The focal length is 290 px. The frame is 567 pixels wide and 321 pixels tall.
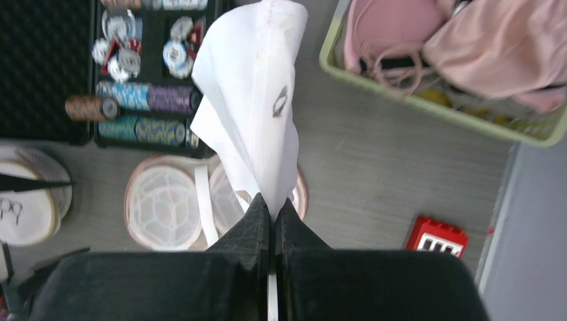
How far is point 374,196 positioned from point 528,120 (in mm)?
214

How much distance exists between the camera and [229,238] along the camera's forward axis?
0.287ft

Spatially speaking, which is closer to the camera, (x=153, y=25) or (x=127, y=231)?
(x=153, y=25)

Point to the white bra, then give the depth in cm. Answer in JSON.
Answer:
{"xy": [254, 100], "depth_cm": 11.8}

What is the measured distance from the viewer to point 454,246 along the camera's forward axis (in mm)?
407

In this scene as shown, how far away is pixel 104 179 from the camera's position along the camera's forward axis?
543mm

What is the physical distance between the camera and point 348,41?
1.209ft

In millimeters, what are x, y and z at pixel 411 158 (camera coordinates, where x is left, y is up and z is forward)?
(-201, 8, 441)

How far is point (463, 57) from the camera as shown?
0.325 meters

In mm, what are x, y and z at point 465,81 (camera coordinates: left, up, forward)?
(-213, 95, 329)

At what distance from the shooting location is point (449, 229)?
0.416 m

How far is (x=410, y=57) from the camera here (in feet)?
1.182

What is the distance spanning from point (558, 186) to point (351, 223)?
266mm

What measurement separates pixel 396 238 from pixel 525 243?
0.164 metres

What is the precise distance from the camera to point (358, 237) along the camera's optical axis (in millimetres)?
464

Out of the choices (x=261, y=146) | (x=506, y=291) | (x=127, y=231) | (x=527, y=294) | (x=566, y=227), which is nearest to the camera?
(x=261, y=146)

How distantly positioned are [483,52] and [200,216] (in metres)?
0.451

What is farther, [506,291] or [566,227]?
[506,291]
